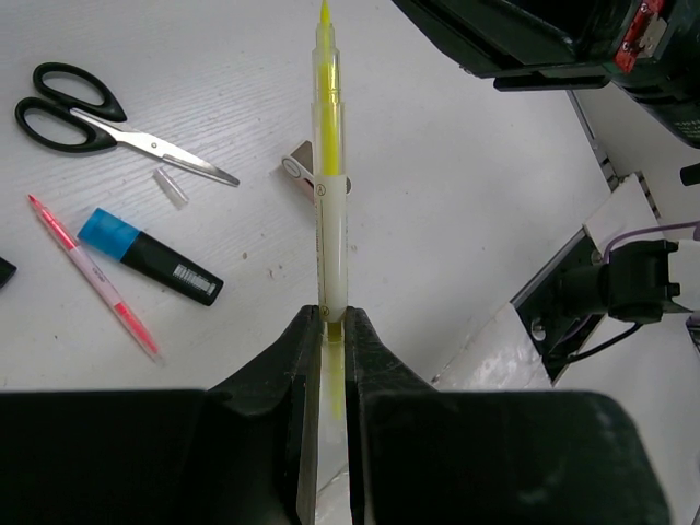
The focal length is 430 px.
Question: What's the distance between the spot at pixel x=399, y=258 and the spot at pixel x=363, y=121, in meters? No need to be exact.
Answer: Approximately 0.15 m.

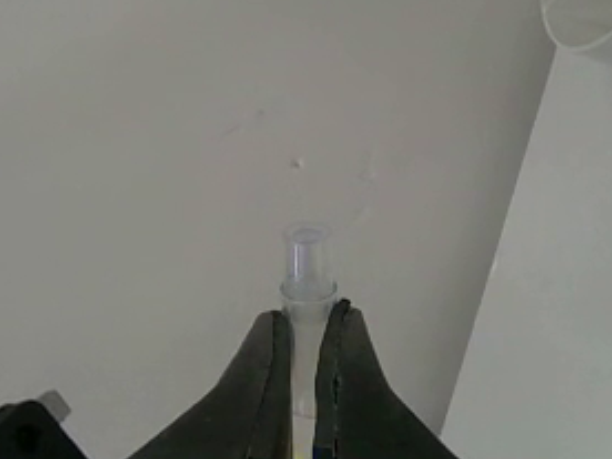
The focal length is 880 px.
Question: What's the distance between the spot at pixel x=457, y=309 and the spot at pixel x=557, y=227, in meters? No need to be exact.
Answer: Approximately 0.15 m.

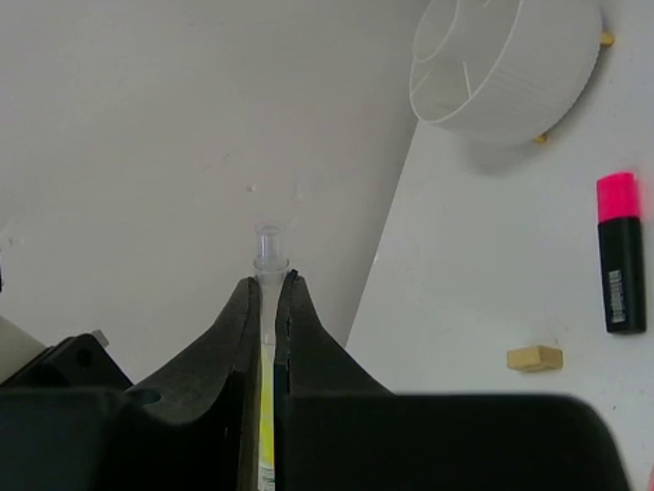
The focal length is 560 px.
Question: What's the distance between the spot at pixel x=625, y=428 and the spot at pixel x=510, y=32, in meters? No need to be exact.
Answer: Approximately 0.26 m.

